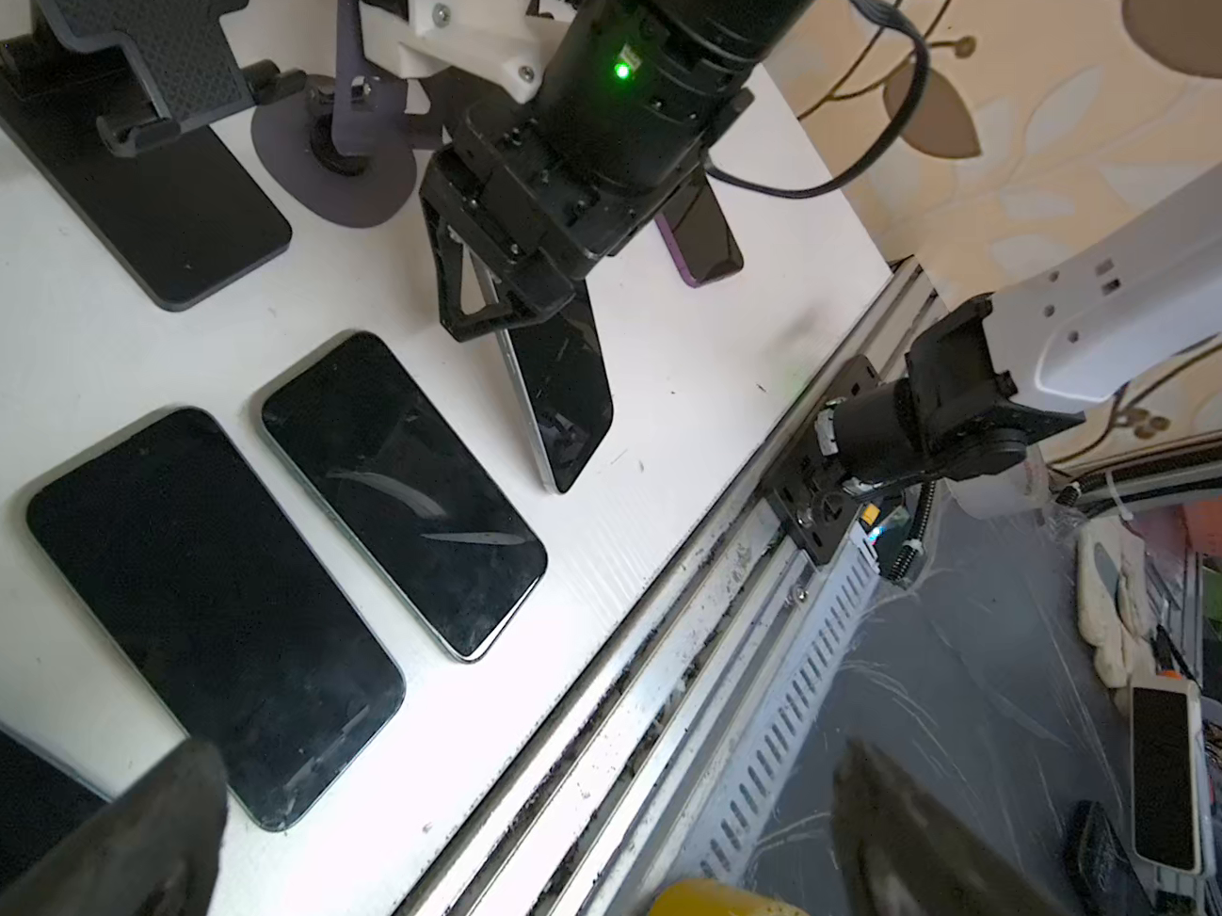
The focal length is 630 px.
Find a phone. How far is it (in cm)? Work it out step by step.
Pixel: (354, 423)
Edge pixels: (307, 367), (510, 615)
Size in the image = sqrt((510 - 307)**2 + (615 - 367)**2) = 320 px
Real size ~ 14.4 cm
Distance = focal length * real size / size in the image = 630 * 14.4 / 320 = 28.4 cm
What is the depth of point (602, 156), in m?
0.21
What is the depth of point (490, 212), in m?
0.22
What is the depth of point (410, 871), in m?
0.25
